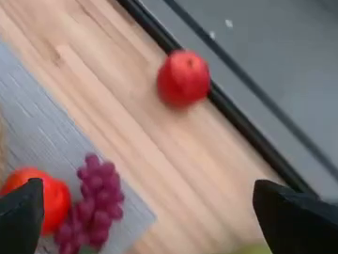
Which sits closer to the camera, the red-orange fruit near (54,202) or point (52,32), in this frame? Tell me briefly.
That's the red-orange fruit near (54,202).
Which sits closer to the camera, the purple grapes near (91,212) or point (328,125), in this frame? Tell me briefly.
That's the purple grapes near (91,212).
Which sits closer to the camera, point (18,209) or point (292,120), in this frame? Tell me briefly.
That's point (18,209).
Which sits closer to the camera, point (64,120) or point (303,25), in this frame? Tell me briefly.
That's point (64,120).
Say the depth of point (118,140). Tell me briefly.
About 42.9 cm from the camera.
How far is the red-orange fruit near (54,202) to the purple grapes near (91,212)? Tell me briefly.
~4.5 cm
So how far is point (52,32) from point (292,120)? Tell me briefly.
About 159.7 cm, straight-line.
